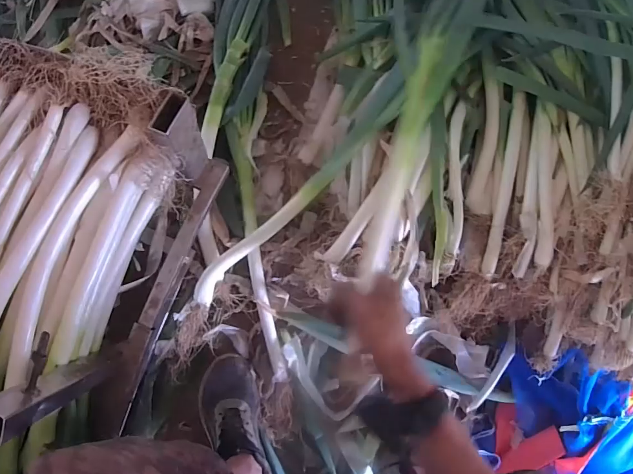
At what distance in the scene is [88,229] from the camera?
36.5 cm

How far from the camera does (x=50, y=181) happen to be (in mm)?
344

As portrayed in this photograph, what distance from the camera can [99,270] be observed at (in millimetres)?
363

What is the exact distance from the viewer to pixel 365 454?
0.623m

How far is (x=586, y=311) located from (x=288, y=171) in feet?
1.992

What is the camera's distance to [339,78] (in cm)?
68.9

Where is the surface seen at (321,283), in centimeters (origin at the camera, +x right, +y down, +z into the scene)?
(0.8, 6.8, 58.4)

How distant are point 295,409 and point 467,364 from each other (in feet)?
1.075

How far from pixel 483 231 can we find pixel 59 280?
2.023 feet

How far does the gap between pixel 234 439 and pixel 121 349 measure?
0.239 meters

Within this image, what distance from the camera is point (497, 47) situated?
0.600 metres

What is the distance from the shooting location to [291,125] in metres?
0.710

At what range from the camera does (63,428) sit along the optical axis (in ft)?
1.050

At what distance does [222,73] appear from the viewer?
0.635 metres

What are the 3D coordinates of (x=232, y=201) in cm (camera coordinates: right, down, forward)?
(-13.9, -6.0, 65.3)

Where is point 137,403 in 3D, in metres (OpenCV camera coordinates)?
(-0.306, 0.279, 0.583)
